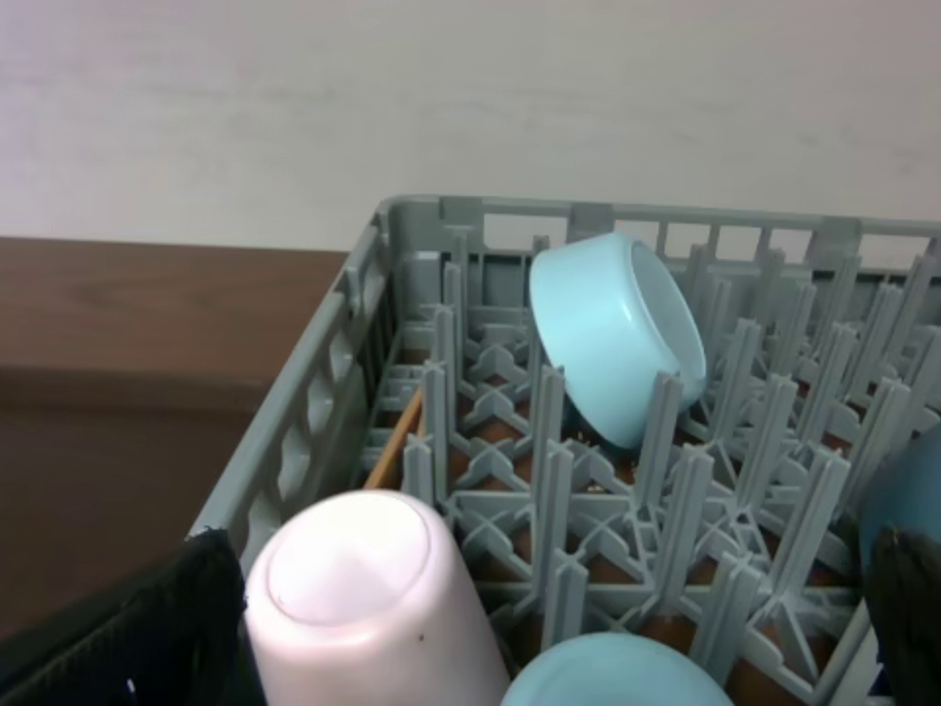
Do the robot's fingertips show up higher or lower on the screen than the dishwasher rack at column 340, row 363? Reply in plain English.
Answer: The robot's fingertips are lower in the camera image.
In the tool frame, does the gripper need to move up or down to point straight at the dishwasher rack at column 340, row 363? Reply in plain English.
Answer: Move the gripper down.
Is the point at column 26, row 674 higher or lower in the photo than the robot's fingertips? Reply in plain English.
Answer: In the photo, the point at column 26, row 674 appears lower than the robot's fingertips.
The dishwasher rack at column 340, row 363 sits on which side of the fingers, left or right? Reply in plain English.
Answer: Easy: left.
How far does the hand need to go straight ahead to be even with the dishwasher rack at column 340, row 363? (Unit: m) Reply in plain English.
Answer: Roughly 0.215 meters.
